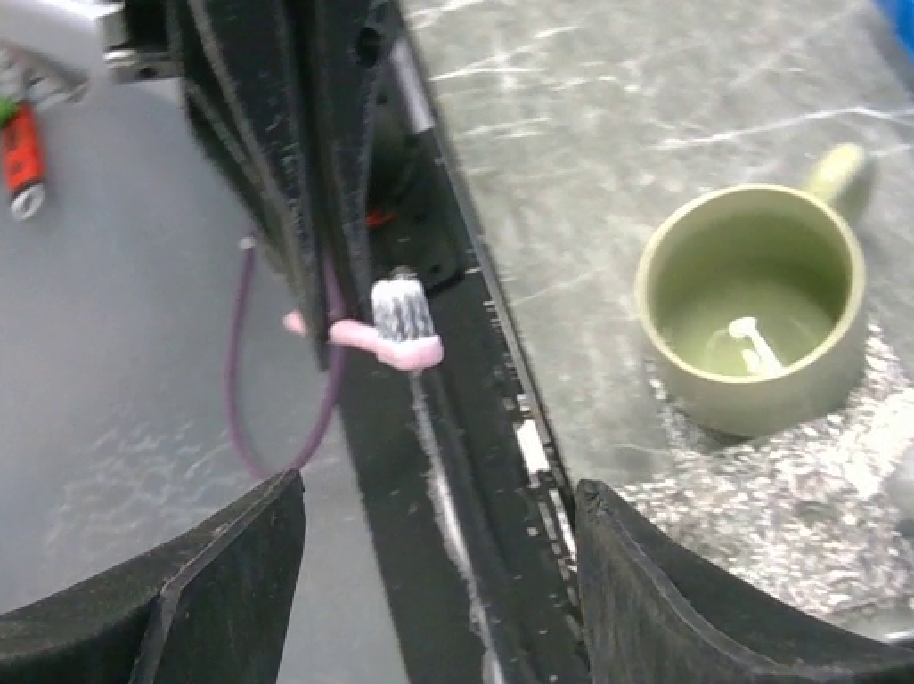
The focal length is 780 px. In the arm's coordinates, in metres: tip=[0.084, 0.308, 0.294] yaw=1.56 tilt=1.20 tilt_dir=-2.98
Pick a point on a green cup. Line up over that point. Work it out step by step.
Green cup: at (752, 264)
Going straight down, the gripper lands at: (682, 577)
Gap right in the picture ≈ 0.051 m
Gap up in the picture ≈ 0.156 m
Picture right, in the arm's axes = (cos(yaw), sin(yaw)) = (cos(1.56), sin(1.56)) = (0.011, 1.000)
Picture up, in the arm's axes = (-sin(yaw), cos(yaw)) = (-1.000, 0.011)
Move = gap right · picture right + gap up · picture up = 0.051 · (0.011, 1.000) + 0.156 · (-1.000, 0.011) = (-0.155, 0.053) m
New position = tip + move = (0.084, 0.308) + (-0.155, 0.053) = (-0.071, 0.361) m
Length of the move = √((-0.155)² + 0.053²) = 0.164 m
Lined up already (within 0.02 m)? 0.164 ≥ 0.02, so no
